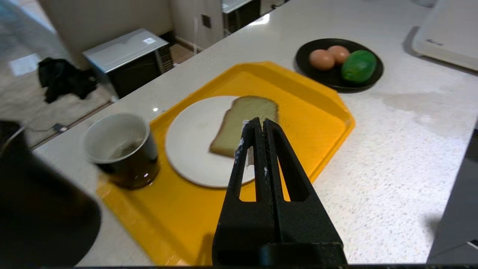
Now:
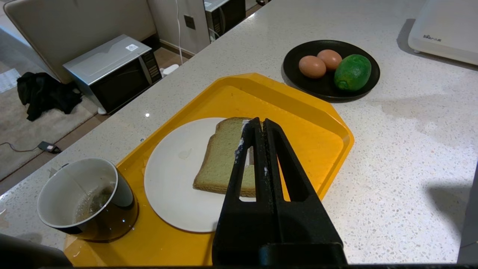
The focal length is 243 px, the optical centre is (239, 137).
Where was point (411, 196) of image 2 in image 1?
[403, 174]
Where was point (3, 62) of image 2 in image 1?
[26, 46]
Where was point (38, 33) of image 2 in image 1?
[64, 20]
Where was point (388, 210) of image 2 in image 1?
[381, 184]
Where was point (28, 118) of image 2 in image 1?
[45, 100]
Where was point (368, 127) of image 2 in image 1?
[369, 116]
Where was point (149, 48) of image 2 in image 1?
[166, 43]
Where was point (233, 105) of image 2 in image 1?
[248, 88]
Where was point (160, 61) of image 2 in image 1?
[175, 56]
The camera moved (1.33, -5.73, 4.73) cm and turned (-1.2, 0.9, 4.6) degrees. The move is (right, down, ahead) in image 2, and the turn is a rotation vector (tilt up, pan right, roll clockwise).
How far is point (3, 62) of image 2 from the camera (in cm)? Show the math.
Match in image 1: (26, 46)
Lens distortion: small
With the camera's turn undone = (26, 46) rotated by (1.2, -0.9, -4.6) degrees = (11, 57)
Parallax in x = 11 - 3 = 8 px, too small to triangulate
Depth ≈ 206.7 cm
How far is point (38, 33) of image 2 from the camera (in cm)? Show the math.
Match in image 1: (64, 20)
Lens distortion: small
With the camera's turn undone = (64, 20) rotated by (1.2, -0.9, -4.6) degrees = (47, 27)
Parallax in x = 47 - 38 = 9 px, too small to triangulate
Depth ≈ 140.5 cm
